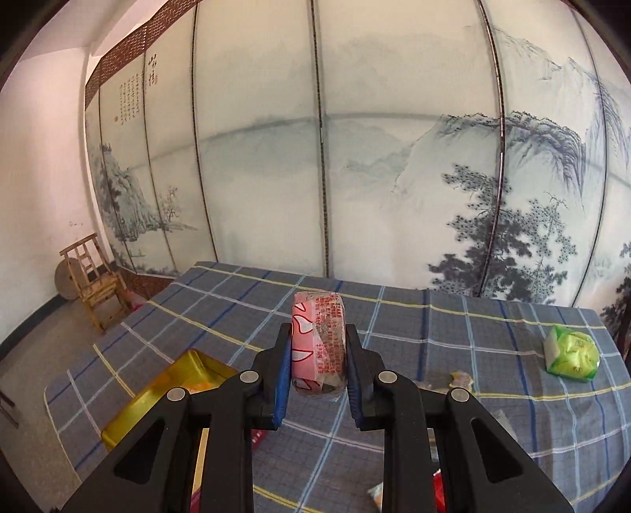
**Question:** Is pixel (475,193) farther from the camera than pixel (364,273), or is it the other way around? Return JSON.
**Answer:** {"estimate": "pixel (364,273)"}

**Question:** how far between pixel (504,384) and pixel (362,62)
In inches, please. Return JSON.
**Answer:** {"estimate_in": 30.9}

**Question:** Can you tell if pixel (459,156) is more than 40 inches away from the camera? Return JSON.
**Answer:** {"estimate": false}

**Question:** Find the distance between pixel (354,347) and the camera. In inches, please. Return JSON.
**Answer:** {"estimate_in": 3.8}

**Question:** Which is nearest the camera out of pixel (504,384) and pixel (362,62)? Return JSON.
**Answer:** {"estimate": "pixel (504,384)"}

